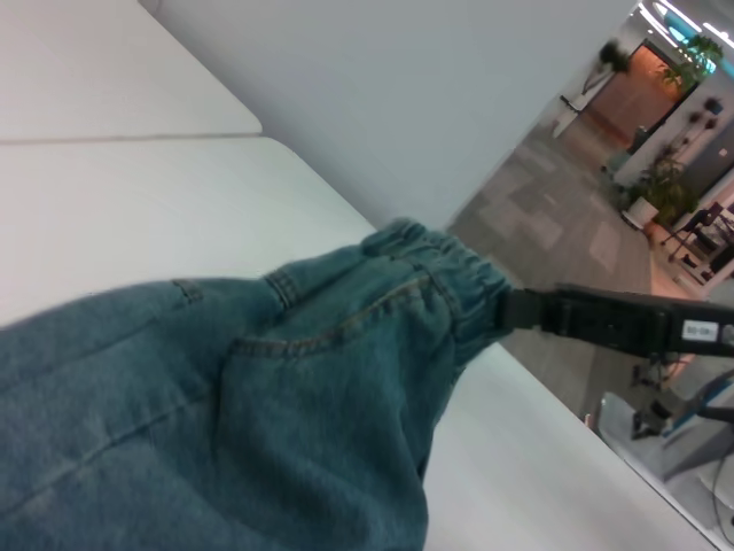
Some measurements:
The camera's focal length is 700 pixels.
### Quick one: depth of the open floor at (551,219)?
4.39 m

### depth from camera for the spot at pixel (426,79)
0.66 m

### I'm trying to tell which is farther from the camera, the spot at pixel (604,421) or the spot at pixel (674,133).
the spot at pixel (674,133)

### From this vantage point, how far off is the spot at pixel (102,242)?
0.41 m

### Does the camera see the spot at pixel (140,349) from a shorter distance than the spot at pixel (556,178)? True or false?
true

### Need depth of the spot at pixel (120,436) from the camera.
0.30 m

